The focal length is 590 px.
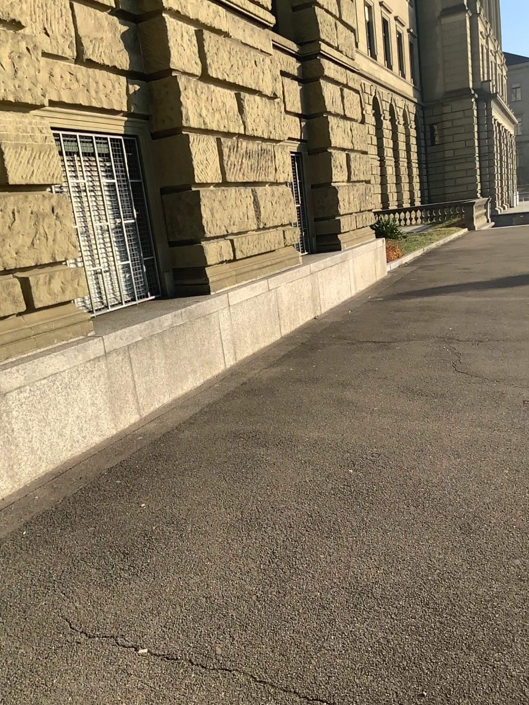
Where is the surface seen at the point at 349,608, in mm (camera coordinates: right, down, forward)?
(324, 987, 2197)

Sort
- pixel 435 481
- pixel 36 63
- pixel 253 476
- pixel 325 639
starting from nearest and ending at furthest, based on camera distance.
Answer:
pixel 325 639
pixel 435 481
pixel 253 476
pixel 36 63

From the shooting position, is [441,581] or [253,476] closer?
[441,581]

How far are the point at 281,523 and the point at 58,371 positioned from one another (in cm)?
179

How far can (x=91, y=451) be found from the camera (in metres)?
3.85

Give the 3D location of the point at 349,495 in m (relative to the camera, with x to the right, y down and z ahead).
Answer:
(0.45, 0.78, 3.02)

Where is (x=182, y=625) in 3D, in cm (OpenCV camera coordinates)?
(-30, 105, 219)

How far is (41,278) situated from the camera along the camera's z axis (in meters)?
3.86

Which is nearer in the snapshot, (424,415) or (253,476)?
(253,476)

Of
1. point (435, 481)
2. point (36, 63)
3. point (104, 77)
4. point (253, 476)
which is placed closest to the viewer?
point (435, 481)

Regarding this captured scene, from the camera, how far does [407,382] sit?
185 inches

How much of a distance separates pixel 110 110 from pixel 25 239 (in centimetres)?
185

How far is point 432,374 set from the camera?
482 cm

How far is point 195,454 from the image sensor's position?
12.2 ft

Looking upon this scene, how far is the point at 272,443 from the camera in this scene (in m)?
3.80

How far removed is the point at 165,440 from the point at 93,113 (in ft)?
8.70

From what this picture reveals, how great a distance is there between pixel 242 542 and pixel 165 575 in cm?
38

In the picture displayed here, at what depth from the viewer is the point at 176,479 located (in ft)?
11.1

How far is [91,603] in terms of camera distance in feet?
7.75

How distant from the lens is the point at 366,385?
4750 millimetres

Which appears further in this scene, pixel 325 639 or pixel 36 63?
pixel 36 63

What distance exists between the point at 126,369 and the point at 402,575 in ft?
8.55

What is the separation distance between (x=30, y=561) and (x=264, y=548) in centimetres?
108
